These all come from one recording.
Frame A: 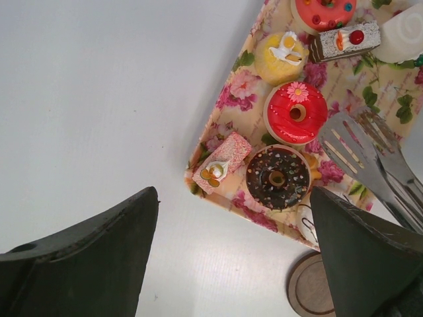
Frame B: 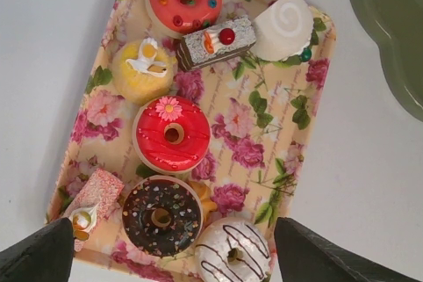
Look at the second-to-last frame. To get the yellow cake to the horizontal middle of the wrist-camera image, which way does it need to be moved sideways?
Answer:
Left.
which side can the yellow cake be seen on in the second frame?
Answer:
Left.
